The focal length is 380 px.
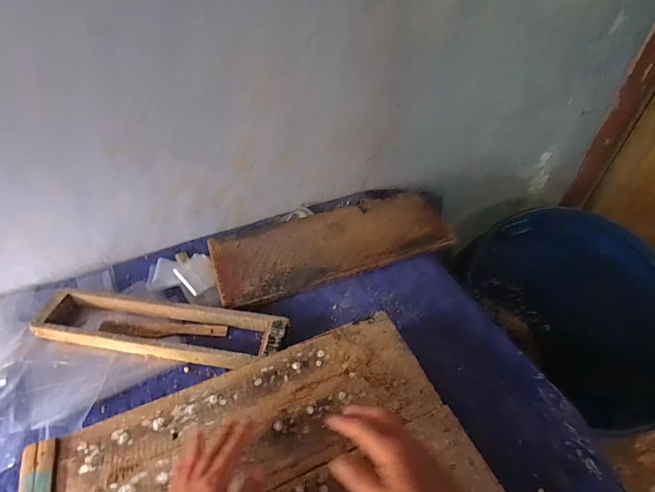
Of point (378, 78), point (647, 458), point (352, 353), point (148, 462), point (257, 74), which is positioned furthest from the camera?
point (647, 458)

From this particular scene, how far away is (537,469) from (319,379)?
0.30m

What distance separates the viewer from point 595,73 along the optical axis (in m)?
1.05

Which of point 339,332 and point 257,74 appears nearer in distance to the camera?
point 339,332

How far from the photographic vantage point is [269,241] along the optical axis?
0.80 meters

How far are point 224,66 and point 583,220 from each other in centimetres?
106.1

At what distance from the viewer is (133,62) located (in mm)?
623

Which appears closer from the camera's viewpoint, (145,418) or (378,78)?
(145,418)

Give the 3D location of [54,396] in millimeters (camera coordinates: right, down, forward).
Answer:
(-415, 228, 585)

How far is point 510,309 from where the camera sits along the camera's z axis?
1492mm

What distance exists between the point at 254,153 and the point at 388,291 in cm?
39.3

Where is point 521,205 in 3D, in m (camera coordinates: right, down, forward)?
(0.659, -0.139, 1.309)

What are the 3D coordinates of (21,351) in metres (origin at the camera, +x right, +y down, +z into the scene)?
(-0.512, 0.177, 0.643)

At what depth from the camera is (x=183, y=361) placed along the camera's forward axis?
2.049ft

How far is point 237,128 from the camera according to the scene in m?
0.76

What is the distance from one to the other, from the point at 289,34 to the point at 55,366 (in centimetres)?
68.9

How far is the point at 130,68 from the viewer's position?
62.5 cm

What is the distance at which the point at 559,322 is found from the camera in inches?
51.99

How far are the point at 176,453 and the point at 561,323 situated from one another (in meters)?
1.30

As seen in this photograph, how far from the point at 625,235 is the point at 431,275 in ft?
2.04

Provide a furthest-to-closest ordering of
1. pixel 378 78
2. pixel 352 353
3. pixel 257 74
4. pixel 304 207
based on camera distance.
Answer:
pixel 304 207 > pixel 378 78 > pixel 257 74 > pixel 352 353

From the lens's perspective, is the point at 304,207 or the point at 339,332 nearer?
the point at 339,332

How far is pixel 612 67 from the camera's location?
106.9 centimetres
